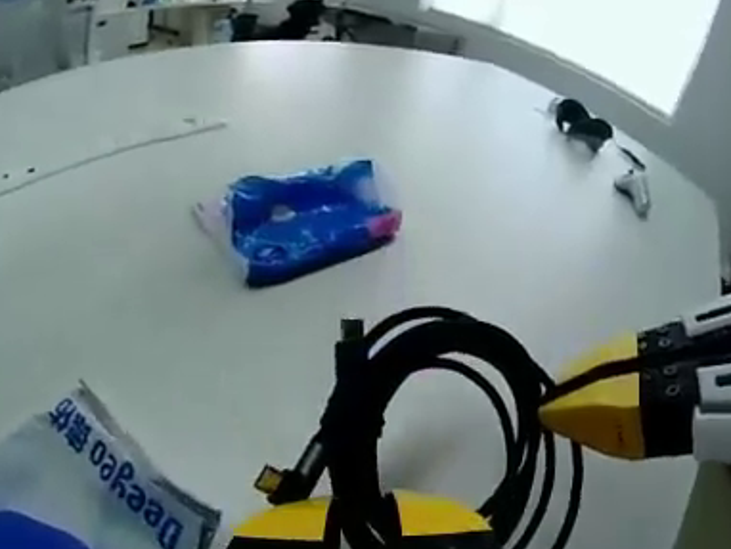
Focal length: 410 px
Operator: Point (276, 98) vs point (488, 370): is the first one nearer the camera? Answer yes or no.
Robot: No
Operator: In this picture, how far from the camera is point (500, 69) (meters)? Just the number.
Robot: 1.503
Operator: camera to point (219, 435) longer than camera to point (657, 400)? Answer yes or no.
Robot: Yes
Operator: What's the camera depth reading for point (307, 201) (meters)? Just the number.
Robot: 0.296
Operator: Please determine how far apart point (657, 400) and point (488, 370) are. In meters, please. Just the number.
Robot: 0.135
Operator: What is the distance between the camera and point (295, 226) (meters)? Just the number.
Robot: 0.279
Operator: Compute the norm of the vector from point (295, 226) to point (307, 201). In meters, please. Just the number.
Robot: 0.027
